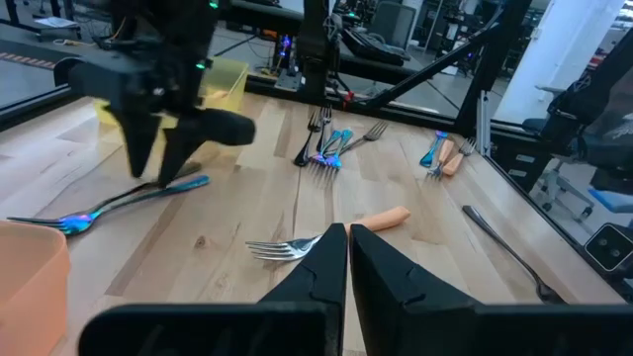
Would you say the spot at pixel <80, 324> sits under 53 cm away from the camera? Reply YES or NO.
YES
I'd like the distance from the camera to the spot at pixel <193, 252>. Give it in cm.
28.4 cm
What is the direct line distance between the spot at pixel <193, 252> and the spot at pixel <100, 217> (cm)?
9.9 cm
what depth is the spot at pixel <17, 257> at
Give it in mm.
196 mm
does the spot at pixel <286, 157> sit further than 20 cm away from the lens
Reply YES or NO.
YES
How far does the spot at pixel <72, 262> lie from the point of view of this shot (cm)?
25.1 cm
